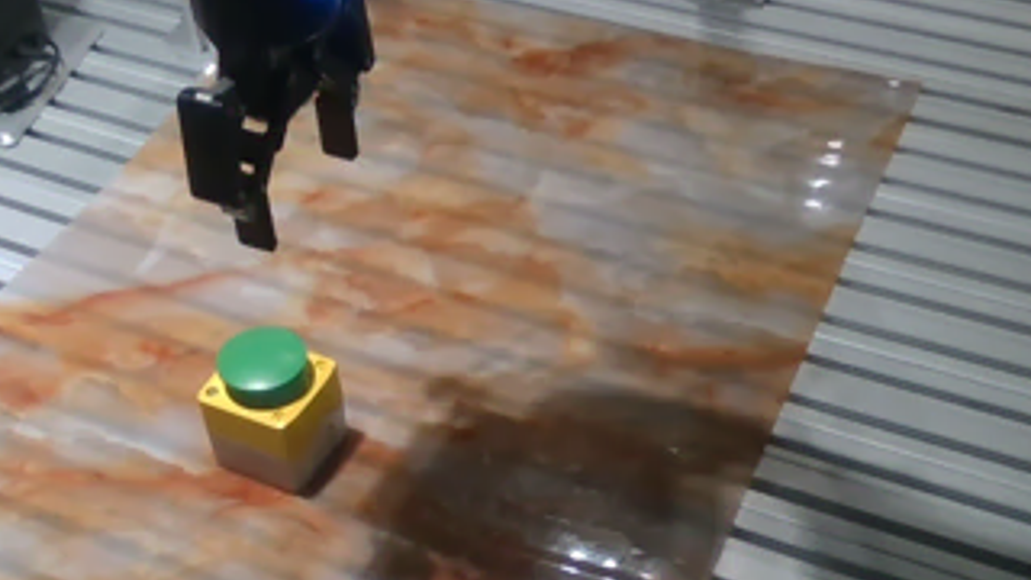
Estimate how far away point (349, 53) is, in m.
0.818
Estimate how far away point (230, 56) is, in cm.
71.7
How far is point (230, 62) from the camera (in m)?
0.720
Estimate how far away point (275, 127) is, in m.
0.742
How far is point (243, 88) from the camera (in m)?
0.723
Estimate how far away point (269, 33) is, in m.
0.705
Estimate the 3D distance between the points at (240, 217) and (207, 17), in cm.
10.3
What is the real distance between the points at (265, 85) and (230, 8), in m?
0.046
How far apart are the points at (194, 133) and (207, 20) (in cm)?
5.3
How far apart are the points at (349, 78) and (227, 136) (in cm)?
11.4
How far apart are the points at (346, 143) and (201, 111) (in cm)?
14.0
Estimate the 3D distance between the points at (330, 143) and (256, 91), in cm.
11.7
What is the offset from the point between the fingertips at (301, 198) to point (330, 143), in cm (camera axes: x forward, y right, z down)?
2.1, 1.4, -3.6
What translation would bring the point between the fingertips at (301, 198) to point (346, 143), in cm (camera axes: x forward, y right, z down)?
1.6, 2.3, -3.4
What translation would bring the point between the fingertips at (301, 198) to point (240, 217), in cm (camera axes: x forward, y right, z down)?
-5.2, -2.5, 2.1
